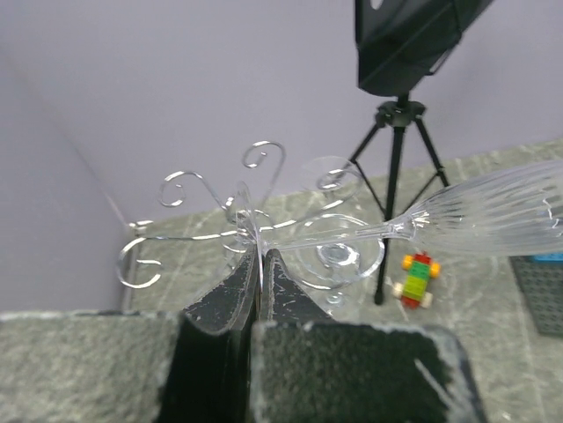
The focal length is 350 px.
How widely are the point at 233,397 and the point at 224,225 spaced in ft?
2.431

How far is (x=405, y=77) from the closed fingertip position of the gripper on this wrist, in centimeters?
22.3

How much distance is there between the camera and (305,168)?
80.5cm

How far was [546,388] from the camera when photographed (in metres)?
0.492

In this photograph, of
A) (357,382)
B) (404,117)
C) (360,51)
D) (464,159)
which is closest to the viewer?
(357,382)

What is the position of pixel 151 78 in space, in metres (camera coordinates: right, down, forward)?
(-0.231, -0.242, 0.616)

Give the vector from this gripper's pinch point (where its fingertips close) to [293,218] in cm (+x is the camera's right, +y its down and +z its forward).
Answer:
(3.5, -0.8, 63.2)

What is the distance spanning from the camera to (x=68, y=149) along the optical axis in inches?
26.25

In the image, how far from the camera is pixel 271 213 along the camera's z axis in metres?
0.801

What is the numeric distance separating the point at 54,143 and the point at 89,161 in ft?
0.314

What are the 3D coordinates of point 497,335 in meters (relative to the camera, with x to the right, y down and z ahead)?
(0.350, 0.196, 0.549)

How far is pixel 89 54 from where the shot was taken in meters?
0.572

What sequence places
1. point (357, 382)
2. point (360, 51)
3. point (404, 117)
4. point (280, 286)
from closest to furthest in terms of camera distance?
point (357, 382), point (280, 286), point (360, 51), point (404, 117)

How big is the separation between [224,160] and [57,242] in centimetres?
35.5

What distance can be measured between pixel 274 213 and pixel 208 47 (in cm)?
37.2

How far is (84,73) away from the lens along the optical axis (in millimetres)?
593

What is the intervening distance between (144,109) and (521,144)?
86.7 cm

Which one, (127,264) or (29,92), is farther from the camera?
(127,264)

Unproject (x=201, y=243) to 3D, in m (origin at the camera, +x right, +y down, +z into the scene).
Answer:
(-0.175, 0.067, 0.770)

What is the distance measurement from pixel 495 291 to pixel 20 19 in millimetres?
892

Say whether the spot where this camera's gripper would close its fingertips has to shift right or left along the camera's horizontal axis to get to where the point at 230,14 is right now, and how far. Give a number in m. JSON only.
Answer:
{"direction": "left", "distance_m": 0.075}

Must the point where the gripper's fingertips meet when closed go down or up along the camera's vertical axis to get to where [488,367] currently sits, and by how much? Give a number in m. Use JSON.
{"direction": "down", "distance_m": 0.217}

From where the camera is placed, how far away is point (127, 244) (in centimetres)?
81.6

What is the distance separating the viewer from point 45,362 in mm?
32

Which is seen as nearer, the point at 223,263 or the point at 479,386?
the point at 479,386

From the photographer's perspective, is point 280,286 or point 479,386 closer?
point 280,286

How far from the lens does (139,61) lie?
591mm
